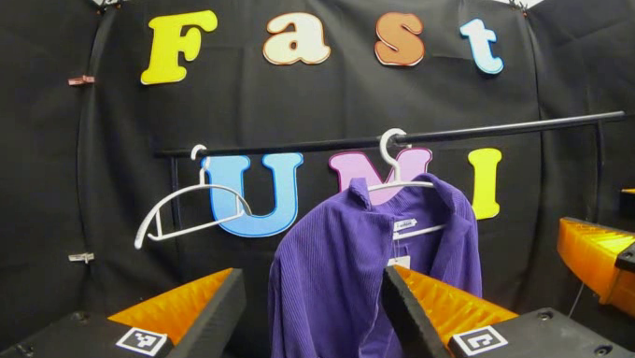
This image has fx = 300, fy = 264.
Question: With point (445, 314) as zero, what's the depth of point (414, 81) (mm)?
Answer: 891mm

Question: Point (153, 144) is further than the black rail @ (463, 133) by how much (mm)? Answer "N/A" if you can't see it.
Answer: 514mm

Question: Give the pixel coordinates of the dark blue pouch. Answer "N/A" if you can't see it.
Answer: N/A

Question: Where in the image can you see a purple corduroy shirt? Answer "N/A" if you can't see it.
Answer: (337, 298)

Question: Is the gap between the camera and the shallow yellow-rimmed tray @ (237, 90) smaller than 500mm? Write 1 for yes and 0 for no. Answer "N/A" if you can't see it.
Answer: N/A

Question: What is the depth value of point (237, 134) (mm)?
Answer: 956mm

